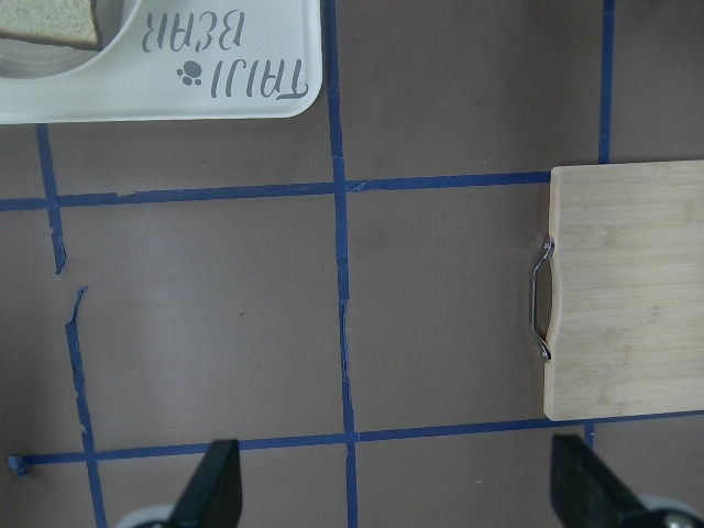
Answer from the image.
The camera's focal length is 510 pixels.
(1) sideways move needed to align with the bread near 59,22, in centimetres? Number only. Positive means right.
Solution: -22.2
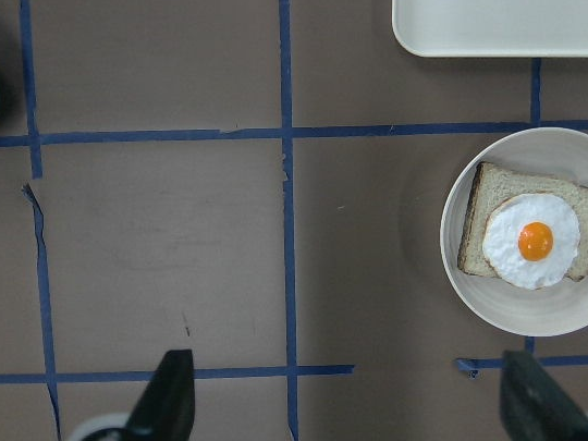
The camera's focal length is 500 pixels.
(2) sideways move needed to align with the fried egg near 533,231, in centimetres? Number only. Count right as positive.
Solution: +19.6
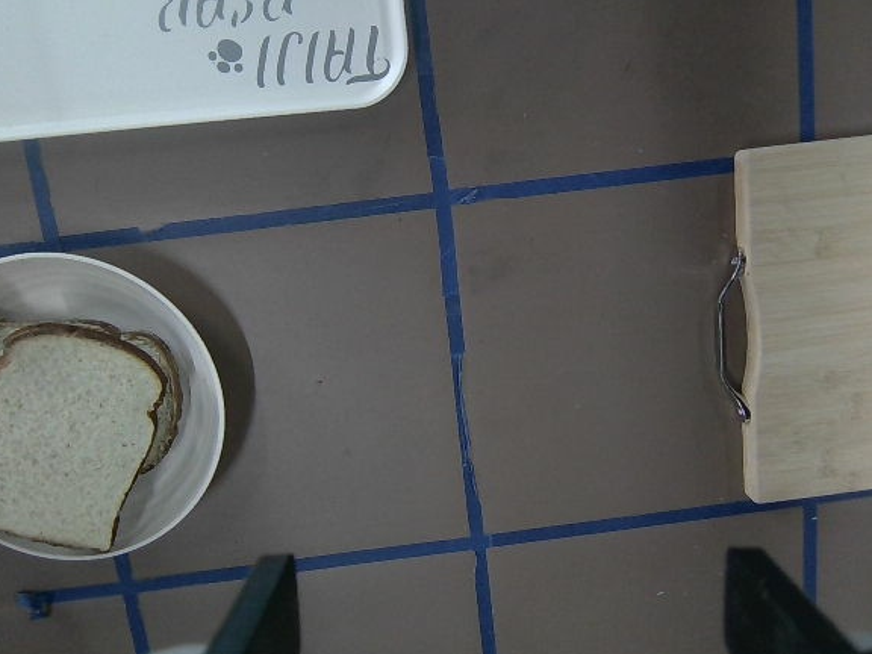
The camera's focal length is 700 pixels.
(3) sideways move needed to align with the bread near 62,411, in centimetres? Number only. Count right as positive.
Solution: -24.4
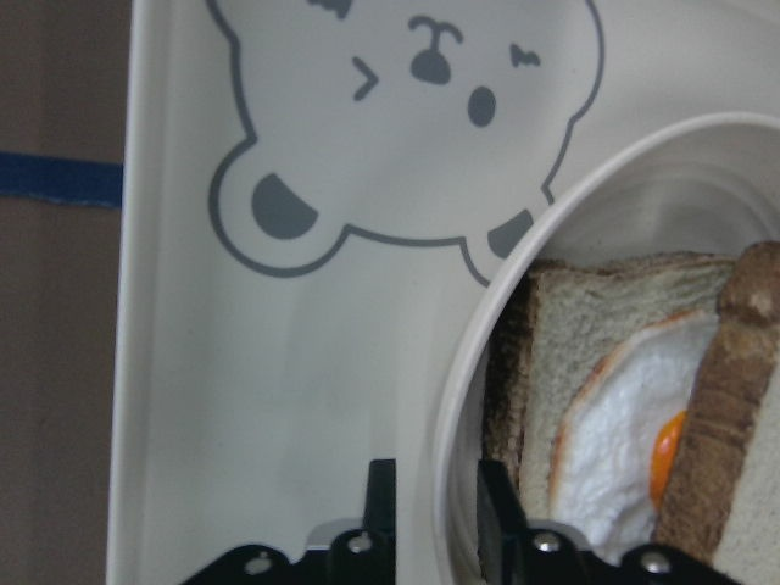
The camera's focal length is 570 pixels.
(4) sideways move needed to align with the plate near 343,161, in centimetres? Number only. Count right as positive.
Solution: -2.6
